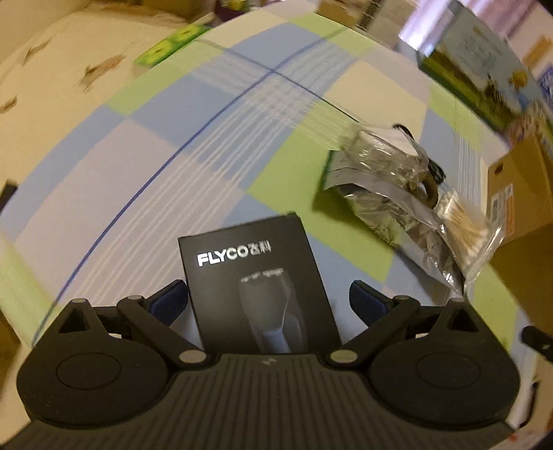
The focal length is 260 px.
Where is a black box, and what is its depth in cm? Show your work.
Pixel: (258, 296)
Endpoints: (193, 308), (321, 280)
Apparent span = √((321 − 193)² + (308 − 280)²) = 131 px
Actual span ≈ 6.6 cm
Distance = focal length × actual span / apparent span = 260 × 6.6 / 131 = 13.1 cm
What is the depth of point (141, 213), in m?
0.191
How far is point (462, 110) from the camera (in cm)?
41.6
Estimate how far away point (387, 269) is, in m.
0.224
